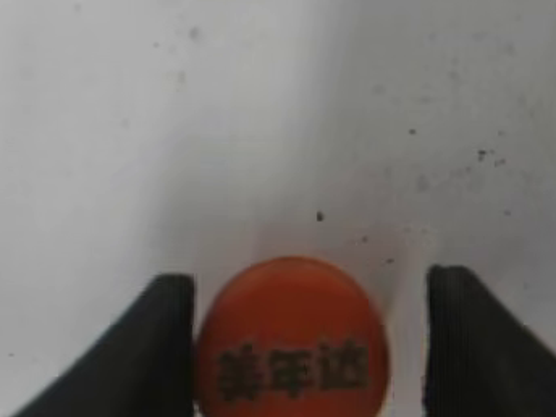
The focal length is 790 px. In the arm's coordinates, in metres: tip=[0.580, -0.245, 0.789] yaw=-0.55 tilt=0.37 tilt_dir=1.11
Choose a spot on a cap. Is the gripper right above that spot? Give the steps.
Cap: at (293, 362)
Going straight down, the gripper lands at: (312, 332)
Gap right in the image ≈ -0.003 m
Gap up in the image ≈ -0.001 m
Image right, in the arm's axes = (cos(yaw), sin(yaw)) = (cos(-0.55), sin(-0.55)) = (0.853, -0.523)
Image up, in the arm's axes = (-sin(yaw), cos(yaw)) = (0.523, 0.853)
Move = gap right · image right + gap up · image up = -0.003 · (0.853, -0.523) + (-0.001) · (0.523, 0.853) = (-0.003, 0.001) m
Target = tip + move = (0.580, -0.245) + (-0.003, 0.001) = (0.577, -0.244) m
Distance to move = √((-0.003)² + 0.001²) = 0.003 m
Lined up (within 0.02 m)? 0.003 < 0.02, so yes
